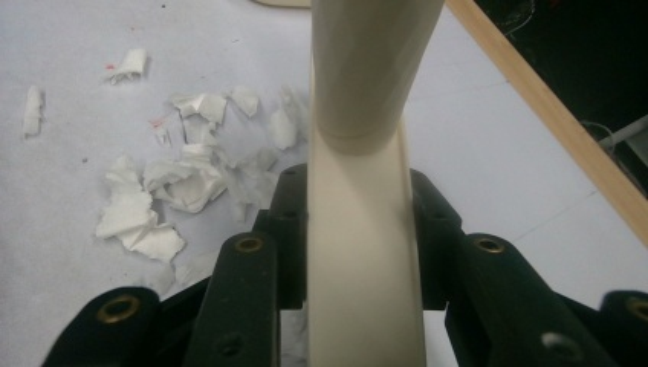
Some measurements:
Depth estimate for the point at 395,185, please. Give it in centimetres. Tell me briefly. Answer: The camera is 9.2 cm from the point at 395,185.
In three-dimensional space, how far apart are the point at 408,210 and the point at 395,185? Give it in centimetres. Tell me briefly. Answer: I get 0.8 cm.
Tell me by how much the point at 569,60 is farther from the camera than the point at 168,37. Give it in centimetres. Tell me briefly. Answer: The gap is 126.0 cm.
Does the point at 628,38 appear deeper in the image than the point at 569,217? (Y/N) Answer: Y
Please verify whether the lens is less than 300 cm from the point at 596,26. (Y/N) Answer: Y
